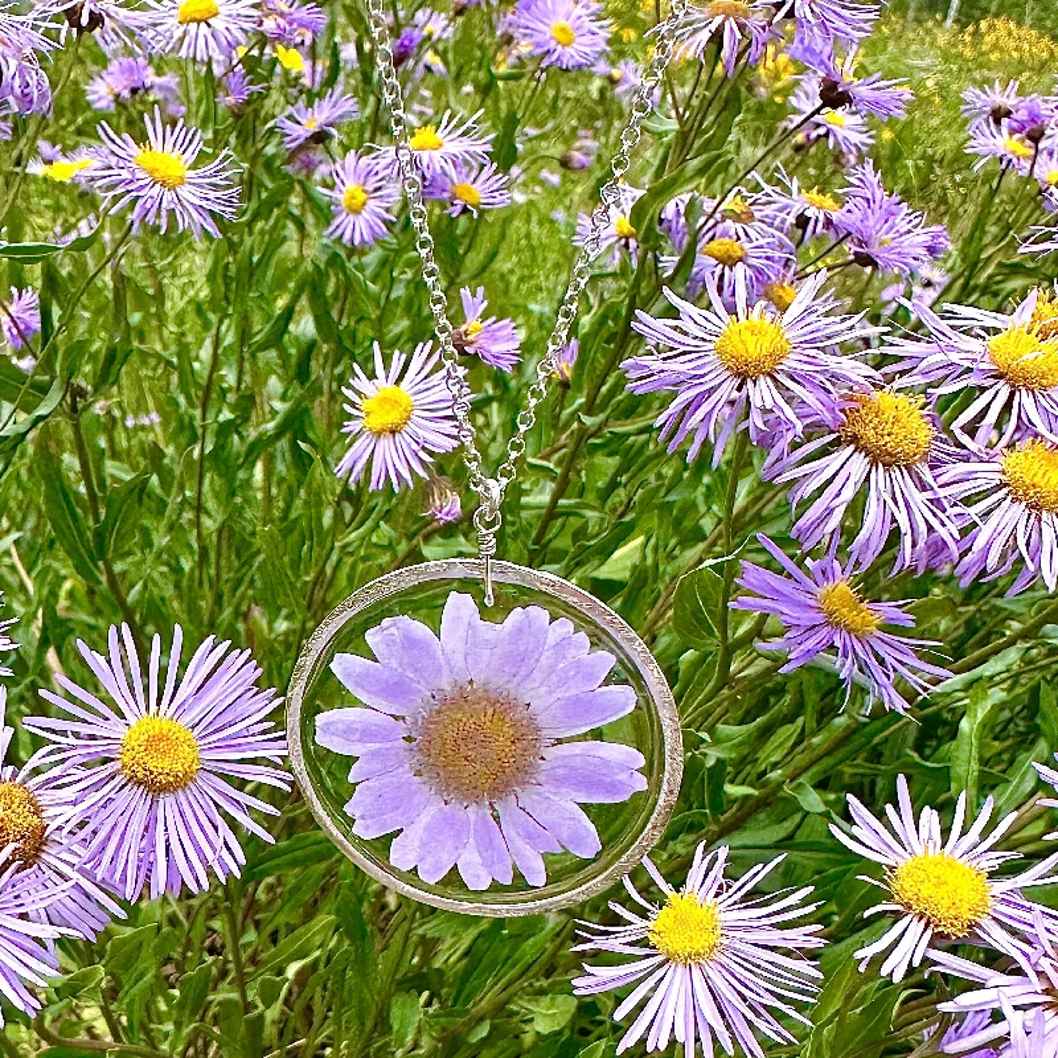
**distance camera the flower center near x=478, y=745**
0.156 meters

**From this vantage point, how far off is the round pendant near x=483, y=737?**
0.156 meters

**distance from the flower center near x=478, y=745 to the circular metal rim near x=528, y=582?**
0.016 meters

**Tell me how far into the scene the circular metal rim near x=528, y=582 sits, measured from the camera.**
0.158 meters

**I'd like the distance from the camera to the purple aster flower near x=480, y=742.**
0.156 meters

